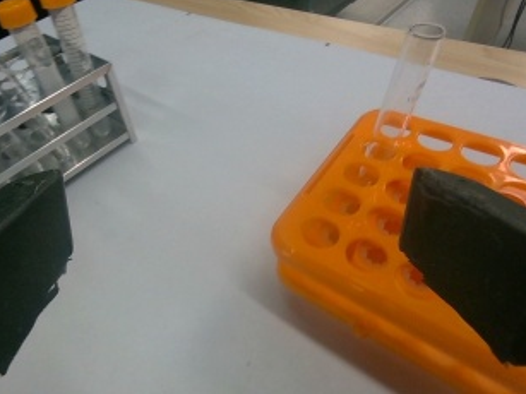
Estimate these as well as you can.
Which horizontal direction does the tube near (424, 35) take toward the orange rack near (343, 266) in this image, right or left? left
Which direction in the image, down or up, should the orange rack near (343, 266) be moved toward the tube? up
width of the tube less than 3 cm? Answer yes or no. yes
